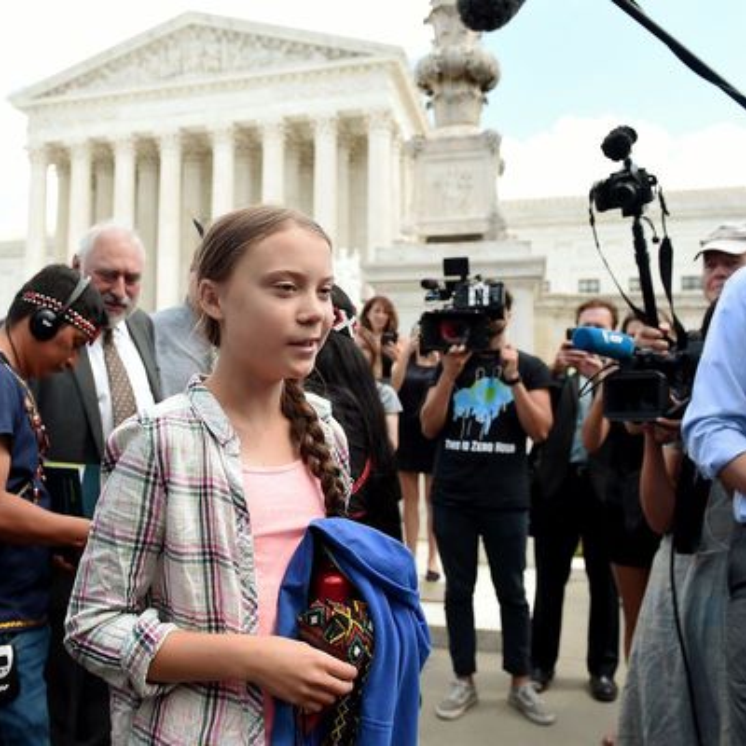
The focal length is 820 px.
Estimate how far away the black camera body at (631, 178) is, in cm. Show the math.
Edge pixels: (623, 125), (623, 217)
Real size ≈ 29.9 cm
Size in pixels = 217 − 125 = 92 px
Distance = focal length × real size ÷ size in pixels = 820 × 29.9 ÷ 92 = 266.5 cm
